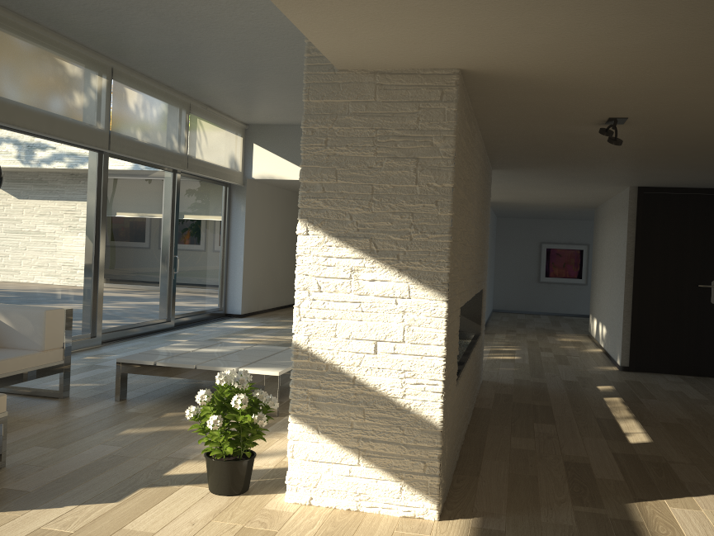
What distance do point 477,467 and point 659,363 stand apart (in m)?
4.47

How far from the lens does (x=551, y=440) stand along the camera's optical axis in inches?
184

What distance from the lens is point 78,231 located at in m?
7.42

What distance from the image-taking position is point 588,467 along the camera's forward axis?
4117 millimetres

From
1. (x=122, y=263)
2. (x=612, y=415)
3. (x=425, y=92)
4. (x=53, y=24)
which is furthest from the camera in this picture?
(x=122, y=263)

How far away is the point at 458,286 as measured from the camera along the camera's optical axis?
3.61 meters

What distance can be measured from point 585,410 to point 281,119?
6.84 metres

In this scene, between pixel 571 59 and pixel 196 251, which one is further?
pixel 196 251

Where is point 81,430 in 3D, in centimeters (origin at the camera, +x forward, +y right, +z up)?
(440, -165, -98)

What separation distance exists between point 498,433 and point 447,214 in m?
2.18

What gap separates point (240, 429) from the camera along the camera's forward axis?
3.36m

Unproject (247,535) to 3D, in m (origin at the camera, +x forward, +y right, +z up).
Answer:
(2.93, -0.44, -1.07)

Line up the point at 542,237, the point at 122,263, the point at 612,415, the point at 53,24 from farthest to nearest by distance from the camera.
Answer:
the point at 542,237 > the point at 122,263 > the point at 53,24 > the point at 612,415

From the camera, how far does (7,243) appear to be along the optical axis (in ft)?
21.0

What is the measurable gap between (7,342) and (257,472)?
7.74 ft

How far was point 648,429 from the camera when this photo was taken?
5.12 metres

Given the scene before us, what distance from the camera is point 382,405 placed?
3.22 metres

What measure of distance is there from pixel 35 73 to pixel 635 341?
6.44 meters

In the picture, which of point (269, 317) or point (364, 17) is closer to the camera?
point (364, 17)

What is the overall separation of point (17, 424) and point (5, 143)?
2891mm

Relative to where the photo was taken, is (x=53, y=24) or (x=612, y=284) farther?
(x=612, y=284)

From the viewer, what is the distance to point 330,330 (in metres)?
3.27

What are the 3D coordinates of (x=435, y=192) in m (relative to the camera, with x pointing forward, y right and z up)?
(3.16, 0.34, 0.33)
